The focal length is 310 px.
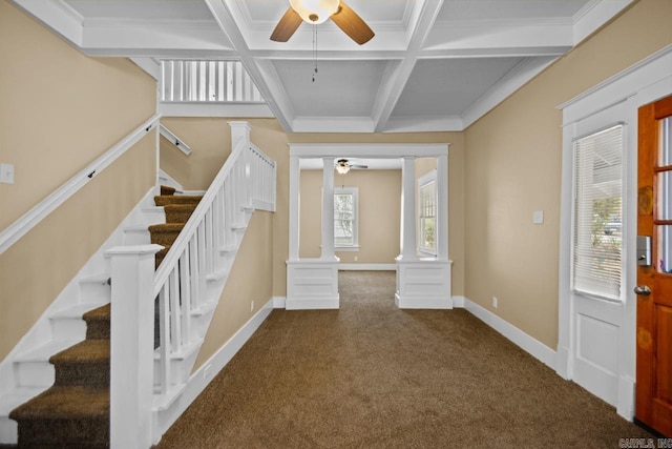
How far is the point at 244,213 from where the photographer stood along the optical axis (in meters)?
3.21

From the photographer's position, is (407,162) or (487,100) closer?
(487,100)

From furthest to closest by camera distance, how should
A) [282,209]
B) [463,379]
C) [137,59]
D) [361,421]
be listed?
[282,209] > [137,59] > [463,379] > [361,421]

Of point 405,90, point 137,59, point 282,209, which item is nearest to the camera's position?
point 137,59

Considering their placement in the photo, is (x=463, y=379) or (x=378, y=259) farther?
(x=378, y=259)

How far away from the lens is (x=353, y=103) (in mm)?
4078

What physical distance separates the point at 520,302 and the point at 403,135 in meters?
2.78

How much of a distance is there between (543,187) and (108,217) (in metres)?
3.93

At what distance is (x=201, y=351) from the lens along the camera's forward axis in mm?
2297

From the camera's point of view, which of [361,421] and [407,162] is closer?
[361,421]

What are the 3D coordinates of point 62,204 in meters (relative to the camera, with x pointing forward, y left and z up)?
(2.24, 1.99, 0.14)

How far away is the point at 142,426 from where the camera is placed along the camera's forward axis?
1640 millimetres

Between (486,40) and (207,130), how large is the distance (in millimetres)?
3751

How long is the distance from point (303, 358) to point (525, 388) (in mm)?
1838

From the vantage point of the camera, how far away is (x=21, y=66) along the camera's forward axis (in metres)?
2.00

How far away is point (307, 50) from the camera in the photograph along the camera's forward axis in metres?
2.52

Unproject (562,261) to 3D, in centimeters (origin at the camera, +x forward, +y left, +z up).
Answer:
(259, -189, -31)

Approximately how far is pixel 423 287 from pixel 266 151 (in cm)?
313

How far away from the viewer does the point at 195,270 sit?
7.20 ft

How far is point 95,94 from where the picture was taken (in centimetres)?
259

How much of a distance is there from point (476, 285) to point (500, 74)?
2.65 meters

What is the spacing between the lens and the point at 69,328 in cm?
213

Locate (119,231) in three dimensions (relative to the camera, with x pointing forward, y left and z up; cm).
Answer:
(283, 198, -7)
